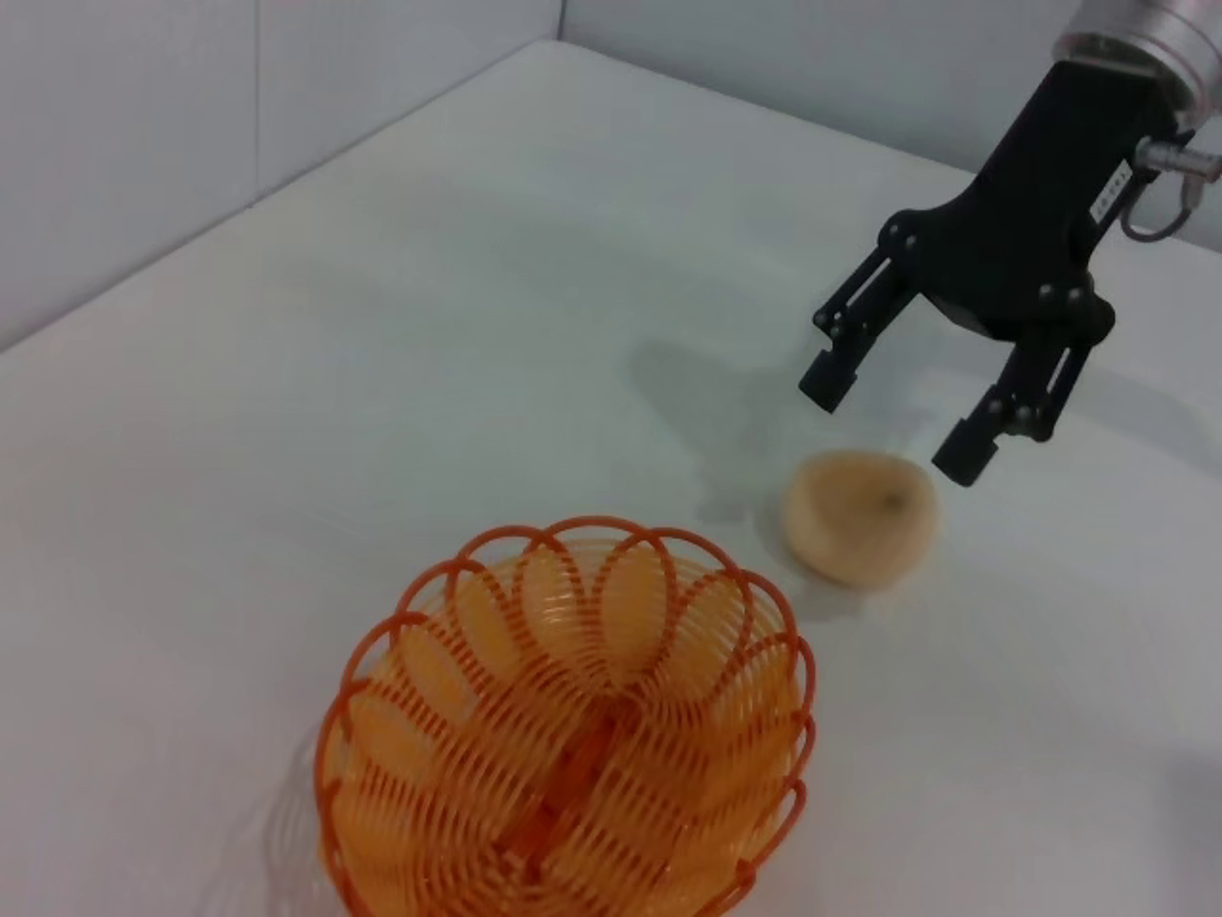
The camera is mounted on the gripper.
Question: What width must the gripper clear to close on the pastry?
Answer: ~0.065 m.

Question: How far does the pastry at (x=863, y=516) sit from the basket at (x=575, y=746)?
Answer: ~0.176 m.

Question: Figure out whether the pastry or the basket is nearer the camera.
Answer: The basket.

